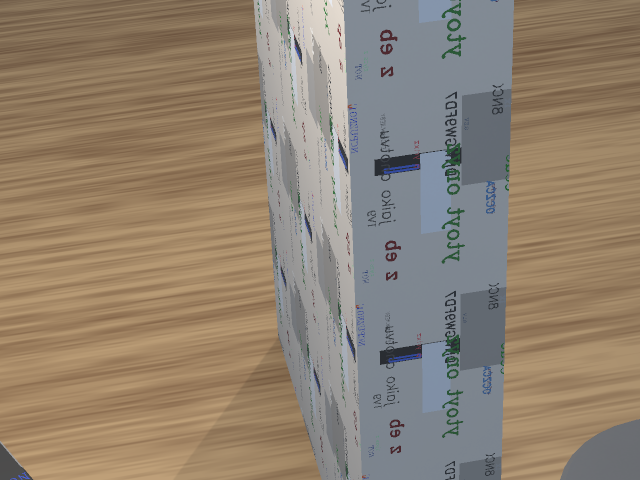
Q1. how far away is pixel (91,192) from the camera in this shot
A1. 36.2 in

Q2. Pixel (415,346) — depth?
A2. 22.0 in

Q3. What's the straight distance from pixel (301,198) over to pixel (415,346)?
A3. 4.1 in

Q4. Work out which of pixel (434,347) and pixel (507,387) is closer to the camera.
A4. pixel (434,347)

